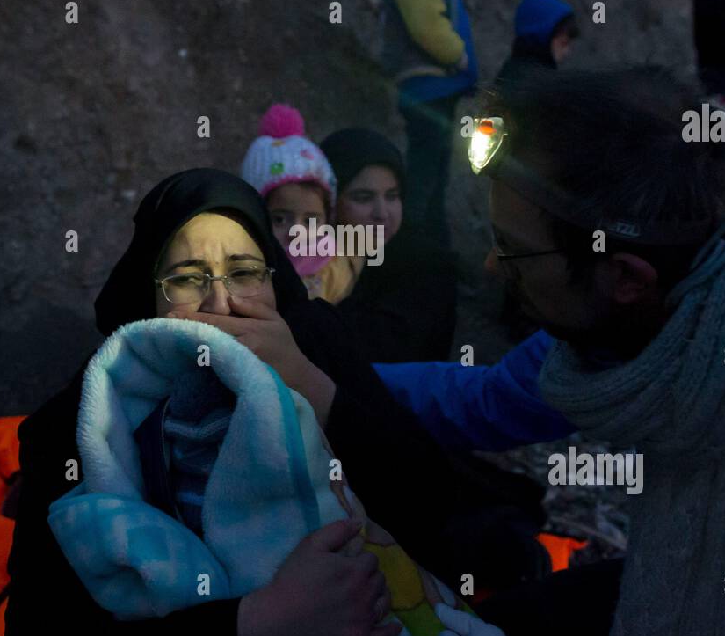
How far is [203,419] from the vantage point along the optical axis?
192 centimetres

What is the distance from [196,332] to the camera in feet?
6.05

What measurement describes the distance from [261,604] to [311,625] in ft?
0.35

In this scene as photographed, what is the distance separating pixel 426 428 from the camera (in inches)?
106

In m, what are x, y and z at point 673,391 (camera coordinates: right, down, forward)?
(0.56, 0.13, 1.66)

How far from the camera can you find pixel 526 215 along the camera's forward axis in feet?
5.86

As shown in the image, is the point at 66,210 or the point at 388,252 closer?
the point at 388,252

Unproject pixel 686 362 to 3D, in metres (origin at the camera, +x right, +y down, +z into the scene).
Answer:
(0.58, 0.08, 1.63)

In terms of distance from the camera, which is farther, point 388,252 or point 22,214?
point 22,214

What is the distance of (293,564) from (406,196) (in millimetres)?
4019

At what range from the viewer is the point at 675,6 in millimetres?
13786

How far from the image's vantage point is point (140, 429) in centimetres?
194

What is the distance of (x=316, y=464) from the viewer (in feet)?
6.18

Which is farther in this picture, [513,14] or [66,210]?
[513,14]

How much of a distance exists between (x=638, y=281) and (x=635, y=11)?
12.6 m

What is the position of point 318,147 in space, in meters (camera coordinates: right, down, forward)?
(-0.22, -0.85, 4.48)

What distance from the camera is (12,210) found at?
6.19 meters

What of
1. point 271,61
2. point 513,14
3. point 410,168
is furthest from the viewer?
point 513,14

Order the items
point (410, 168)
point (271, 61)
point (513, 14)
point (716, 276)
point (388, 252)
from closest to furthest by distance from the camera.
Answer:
point (716, 276)
point (388, 252)
point (410, 168)
point (271, 61)
point (513, 14)

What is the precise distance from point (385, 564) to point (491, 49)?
31.2 feet

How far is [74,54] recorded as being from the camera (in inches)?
285

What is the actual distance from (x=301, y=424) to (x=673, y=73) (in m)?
1.05

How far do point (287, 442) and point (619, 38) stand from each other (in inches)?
484
